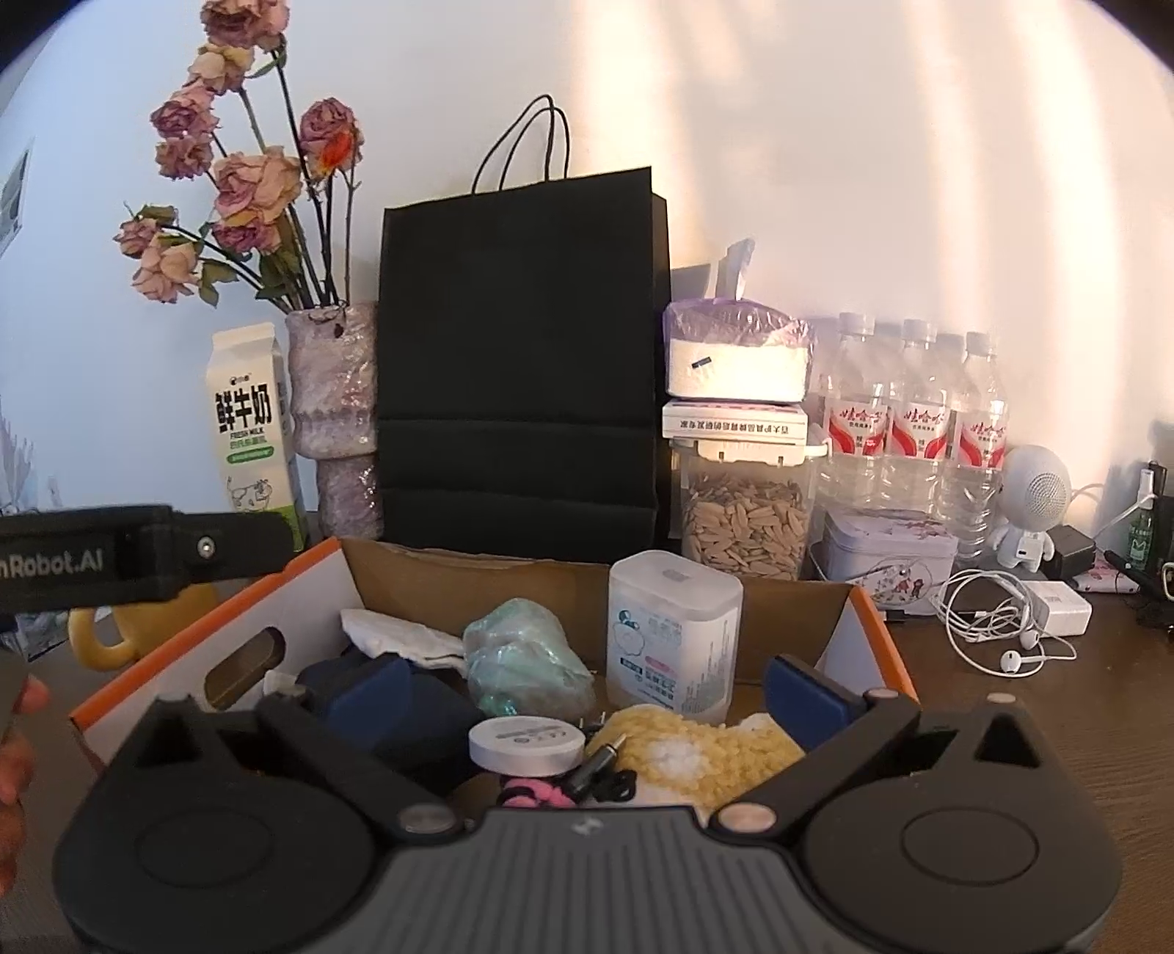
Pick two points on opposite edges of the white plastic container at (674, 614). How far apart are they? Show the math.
True size ≈ 6.5 cm
Edge pixels: (608, 628), (737, 643)
Apparent size = √((737 - 608)² + (643 - 628)²) = 130 px
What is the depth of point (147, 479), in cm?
78.2
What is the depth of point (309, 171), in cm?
34.6
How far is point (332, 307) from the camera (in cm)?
43.9
